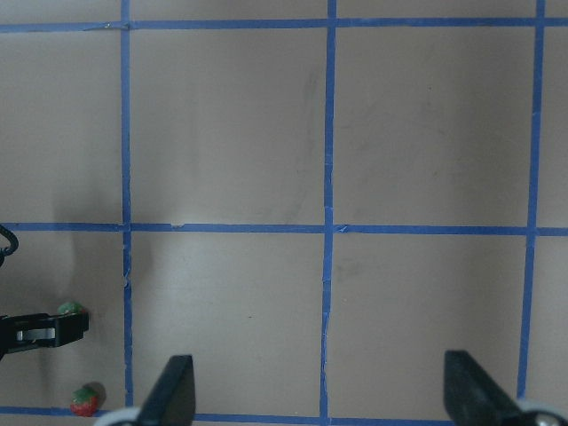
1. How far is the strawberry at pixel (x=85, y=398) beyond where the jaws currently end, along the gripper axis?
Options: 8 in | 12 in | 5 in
12 in
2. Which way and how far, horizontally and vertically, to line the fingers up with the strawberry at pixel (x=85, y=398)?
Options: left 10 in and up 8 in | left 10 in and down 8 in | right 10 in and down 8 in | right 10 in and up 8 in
left 10 in and down 8 in
